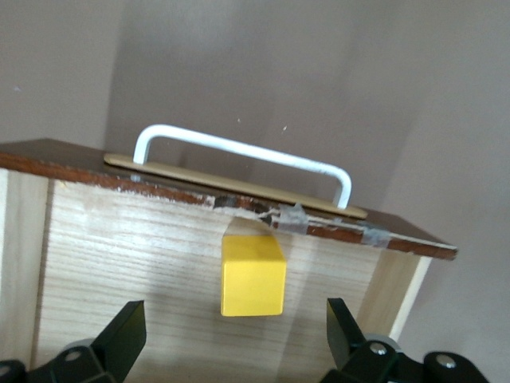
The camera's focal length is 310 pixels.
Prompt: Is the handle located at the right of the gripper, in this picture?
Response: No

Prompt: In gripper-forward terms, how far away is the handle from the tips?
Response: Roughly 2.5 inches

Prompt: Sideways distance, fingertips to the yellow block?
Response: 0.4 inches right

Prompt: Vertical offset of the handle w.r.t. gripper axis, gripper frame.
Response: 3.8 inches up

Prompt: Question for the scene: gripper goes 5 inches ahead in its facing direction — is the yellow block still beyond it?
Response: No

